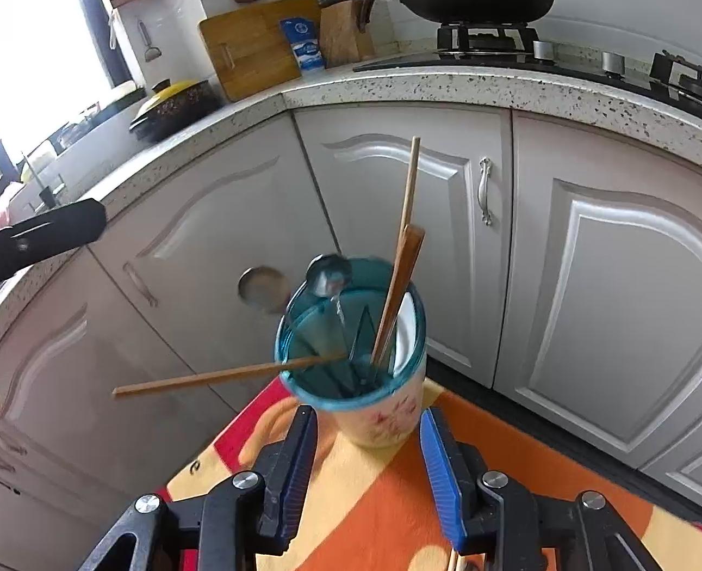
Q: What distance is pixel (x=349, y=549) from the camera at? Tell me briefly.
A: 22.8 cm from the camera.
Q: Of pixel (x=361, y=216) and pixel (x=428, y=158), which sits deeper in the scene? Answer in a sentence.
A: Pixel (x=361, y=216) is further away.
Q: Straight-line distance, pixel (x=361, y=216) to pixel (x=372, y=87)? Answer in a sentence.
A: My estimate is 31.4 cm.
